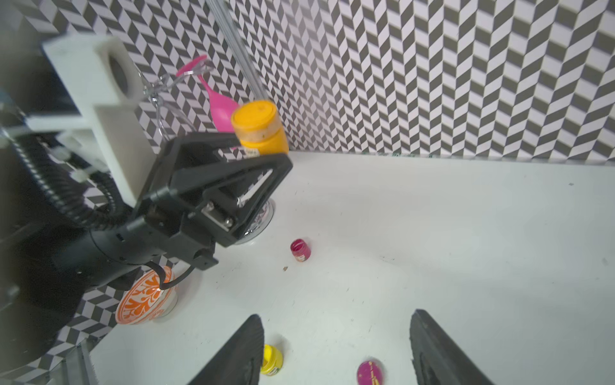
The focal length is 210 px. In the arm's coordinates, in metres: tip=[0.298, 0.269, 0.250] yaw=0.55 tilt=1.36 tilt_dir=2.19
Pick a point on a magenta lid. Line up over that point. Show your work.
Magenta lid: at (369, 372)
Going straight down, the gripper lands: below the picture
Offset right in the picture ≈ -0.019 m
Offset up in the picture ≈ 0.043 m
Picture right, in the arm's axes = (cos(yaw), sin(yaw)) = (cos(0.55), sin(0.55)) = (0.853, 0.523)
Picture up, in the arm's axes = (-sin(yaw), cos(yaw)) = (-0.523, 0.853)
Move = offset right * picture right + offset up * picture up = -0.019 * (0.853, 0.523) + 0.043 * (-0.523, 0.853) = (-0.039, 0.027) m
Goal = tip + move = (0.298, 0.269) + (-0.039, 0.027) = (0.259, 0.296) m
Distance to move = sqrt((-0.039)^2 + 0.027^2) = 0.047 m
Lined up before the move (within 0.02 m)? 0.047 >= 0.02, so no
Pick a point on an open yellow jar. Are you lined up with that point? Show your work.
Open yellow jar: at (271, 358)
Going straight down, the gripper lands: below the picture
Offset right in the picture ≈ -0.151 m
Offset up in the picture ≈ 0.062 m
Picture right, in the arm's axes = (cos(yaw), sin(yaw)) = (cos(0.55), sin(0.55)) = (0.853, 0.523)
Picture up, in the arm's axes = (-sin(yaw), cos(yaw)) = (-0.523, 0.853)
Move = offset right * picture right + offset up * picture up = -0.151 * (0.853, 0.523) + 0.062 * (-0.523, 0.853) = (-0.161, -0.026) m
Goal = tip + move = (0.298, 0.269) + (-0.161, -0.026) = (0.137, 0.243) m
Distance to move = sqrt((-0.161)^2 + (-0.026)^2) = 0.163 m
Lined up (within 0.02 m)? 0.163 >= 0.02, so no
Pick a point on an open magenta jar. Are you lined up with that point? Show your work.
Open magenta jar: at (300, 250)
Going straight down, the gripper lands: below the picture
Offset right in the picture ≈ -0.117 m
Offset up in the picture ≈ 0.224 m
Picture right, in the arm's axes = (cos(yaw), sin(yaw)) = (cos(0.55), sin(0.55)) = (0.853, 0.523)
Picture up, in the arm's axes = (-sin(yaw), cos(yaw)) = (-0.523, 0.853)
Move = offset right * picture right + offset up * picture up = -0.117 * (0.853, 0.523) + 0.224 * (-0.523, 0.853) = (-0.217, 0.130) m
Goal = tip + move = (0.298, 0.269) + (-0.217, 0.130) = (0.081, 0.399) m
Distance to move = sqrt((-0.217)^2 + 0.130^2) = 0.253 m
Lined up (within 0.02 m)? 0.253 >= 0.02, so no
